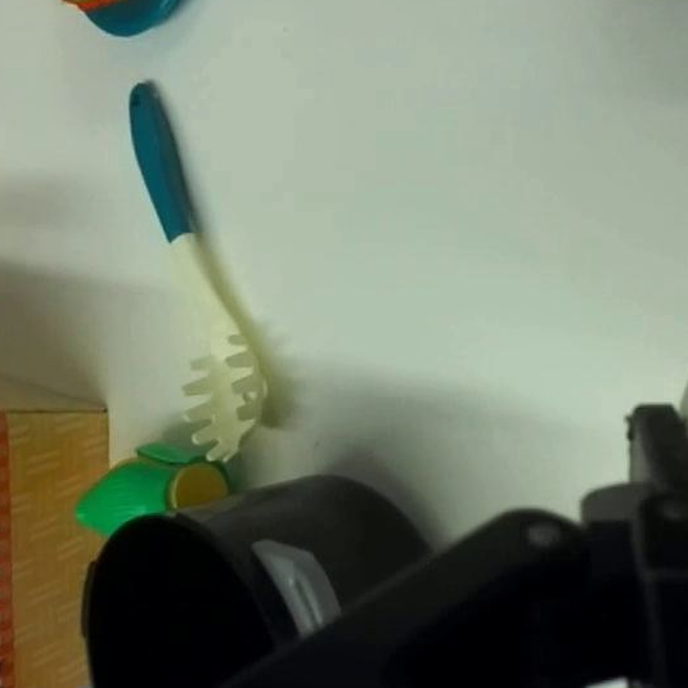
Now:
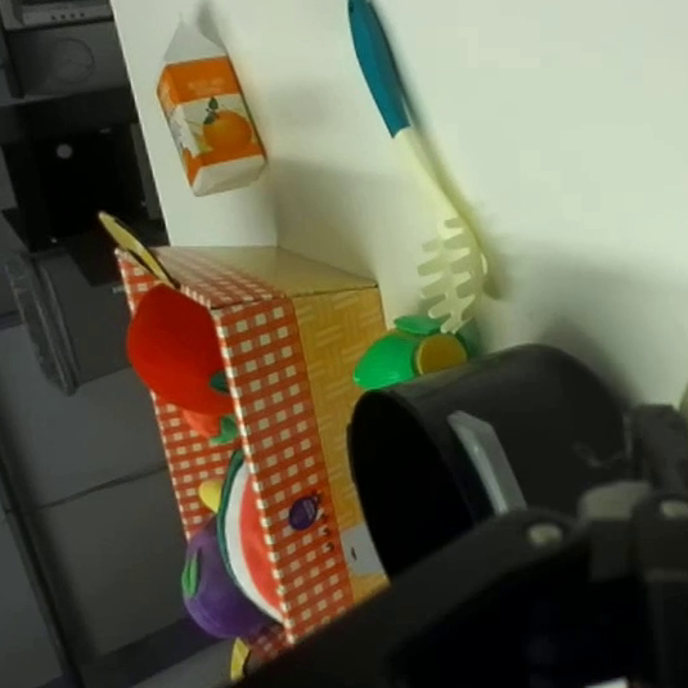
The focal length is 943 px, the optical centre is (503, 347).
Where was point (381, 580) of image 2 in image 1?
out of view
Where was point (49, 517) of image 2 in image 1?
out of view
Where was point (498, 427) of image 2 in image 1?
[318, 557]
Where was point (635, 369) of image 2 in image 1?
[445, 509]
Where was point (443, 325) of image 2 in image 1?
[209, 453]
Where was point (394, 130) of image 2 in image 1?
[172, 234]
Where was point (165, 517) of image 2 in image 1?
out of view
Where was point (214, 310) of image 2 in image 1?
out of view
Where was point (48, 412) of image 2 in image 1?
out of view
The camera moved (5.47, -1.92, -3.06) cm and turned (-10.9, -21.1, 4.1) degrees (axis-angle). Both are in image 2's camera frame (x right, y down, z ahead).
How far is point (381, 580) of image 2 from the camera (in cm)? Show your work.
Match in image 1: out of view, so can't triangulate
Depth by eye ≈ 55.8 cm
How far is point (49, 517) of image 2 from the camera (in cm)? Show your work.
Match in image 1: out of view, so can't triangulate
Depth by eye ≈ 268.1 cm
